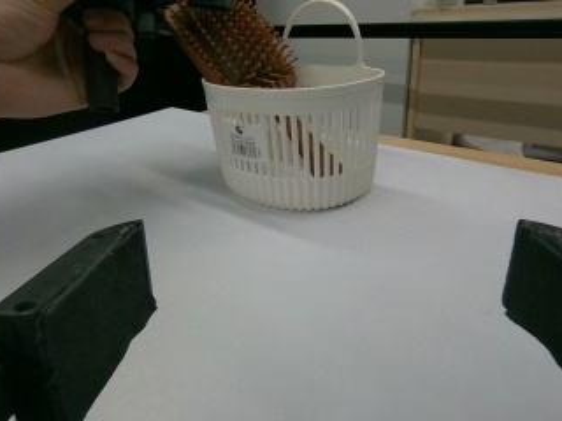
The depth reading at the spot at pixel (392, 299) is 223 millimetres.
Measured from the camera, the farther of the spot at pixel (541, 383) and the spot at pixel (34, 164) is the spot at pixel (34, 164).
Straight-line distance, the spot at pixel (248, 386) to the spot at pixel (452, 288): 134 millimetres.
